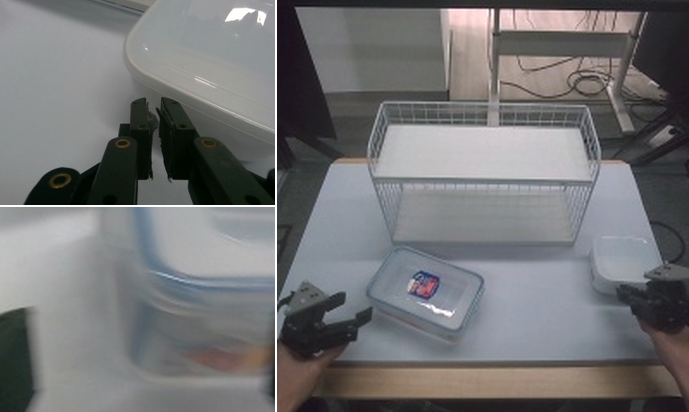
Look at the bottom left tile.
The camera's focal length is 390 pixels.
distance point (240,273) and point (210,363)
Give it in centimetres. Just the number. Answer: 4.9
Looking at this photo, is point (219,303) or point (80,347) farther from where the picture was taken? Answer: point (80,347)
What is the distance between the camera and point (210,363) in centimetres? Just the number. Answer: 15.4
